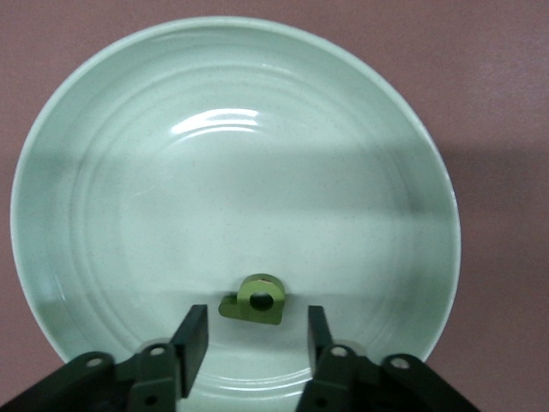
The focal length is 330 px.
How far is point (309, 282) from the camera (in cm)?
16.7
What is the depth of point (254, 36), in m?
0.13
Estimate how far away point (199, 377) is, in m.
0.18
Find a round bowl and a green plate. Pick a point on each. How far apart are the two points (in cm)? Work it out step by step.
Round bowl: pixel (232, 206), depth ~ 16.2 cm
Green plate: pixel (232, 172), depth ~ 15.8 cm
Difference across the image ~ 1.6 cm
Depth difference = 16.2 - 15.8 = 0.4 cm
Distance = sqrt(difference across the image**2 + depth difference**2) = sqrt(1.6**2 + 0.4**2) = 1.6 cm
